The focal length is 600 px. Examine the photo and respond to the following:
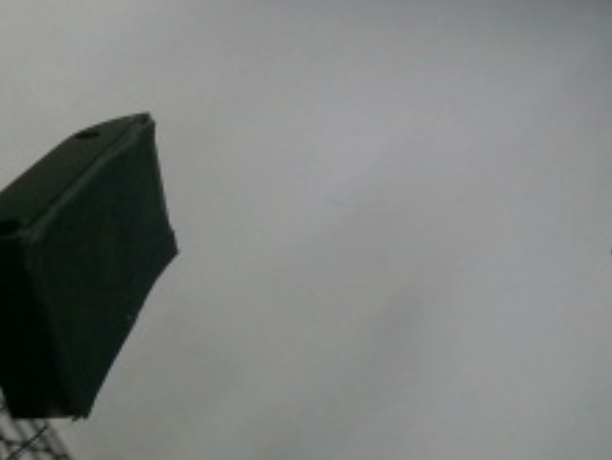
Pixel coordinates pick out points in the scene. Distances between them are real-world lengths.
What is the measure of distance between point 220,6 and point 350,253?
0.388 ft

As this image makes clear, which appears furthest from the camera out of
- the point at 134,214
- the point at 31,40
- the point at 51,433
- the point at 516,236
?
the point at 31,40

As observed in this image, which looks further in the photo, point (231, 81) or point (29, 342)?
point (231, 81)

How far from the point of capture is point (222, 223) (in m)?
0.200

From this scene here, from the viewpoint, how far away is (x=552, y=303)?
0.192 metres

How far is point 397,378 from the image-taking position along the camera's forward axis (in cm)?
17.9

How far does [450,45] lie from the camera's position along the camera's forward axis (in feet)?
0.789

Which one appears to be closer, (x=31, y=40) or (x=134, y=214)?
(x=134, y=214)

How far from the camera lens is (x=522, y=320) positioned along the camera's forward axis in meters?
0.189

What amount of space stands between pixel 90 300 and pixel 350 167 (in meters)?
0.140

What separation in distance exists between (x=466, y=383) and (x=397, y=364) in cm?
2.2

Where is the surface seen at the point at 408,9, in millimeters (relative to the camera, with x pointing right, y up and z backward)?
(44, 93, -248)

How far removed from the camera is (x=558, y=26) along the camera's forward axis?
0.816 feet

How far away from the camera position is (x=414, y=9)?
9.78 inches

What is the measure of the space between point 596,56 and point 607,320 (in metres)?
0.119

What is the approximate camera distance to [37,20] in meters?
0.235

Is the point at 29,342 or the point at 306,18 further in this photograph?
the point at 306,18

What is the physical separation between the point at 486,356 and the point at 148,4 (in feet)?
0.604

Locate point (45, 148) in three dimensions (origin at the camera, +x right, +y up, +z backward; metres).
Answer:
(-0.087, 0.028, -0.209)

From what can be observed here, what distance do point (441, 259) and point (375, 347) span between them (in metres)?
0.038

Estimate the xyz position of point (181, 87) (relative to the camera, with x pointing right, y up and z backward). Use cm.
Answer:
(-4.5, 5.2, -22.4)

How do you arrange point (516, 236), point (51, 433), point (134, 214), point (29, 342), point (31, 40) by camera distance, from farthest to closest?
point (31, 40) → point (516, 236) → point (51, 433) → point (134, 214) → point (29, 342)

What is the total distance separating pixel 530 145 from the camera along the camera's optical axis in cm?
22.0
